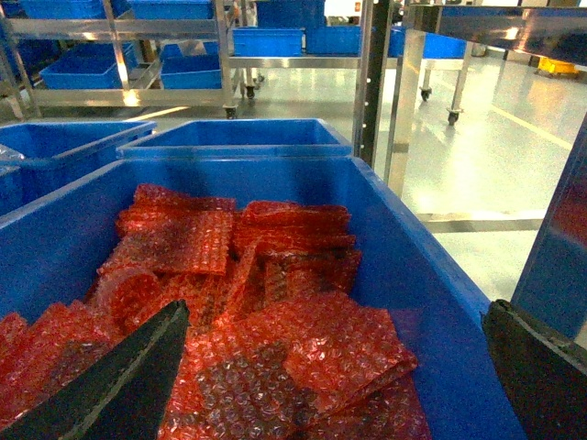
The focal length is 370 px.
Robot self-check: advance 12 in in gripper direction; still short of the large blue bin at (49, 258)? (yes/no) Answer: no
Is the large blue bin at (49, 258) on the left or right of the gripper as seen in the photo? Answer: left
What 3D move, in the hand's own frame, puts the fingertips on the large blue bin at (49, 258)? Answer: left by 9.7 in, down by 5.0 in and forward by 7.9 in
